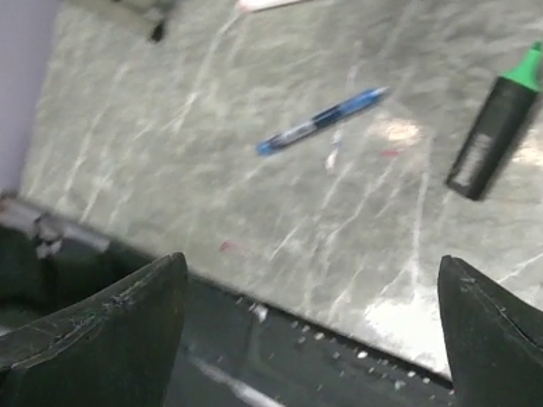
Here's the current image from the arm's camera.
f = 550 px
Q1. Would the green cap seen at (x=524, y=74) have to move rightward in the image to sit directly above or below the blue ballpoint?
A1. No

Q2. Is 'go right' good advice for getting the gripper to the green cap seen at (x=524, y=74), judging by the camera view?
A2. Yes

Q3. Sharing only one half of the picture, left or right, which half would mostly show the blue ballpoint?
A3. Right

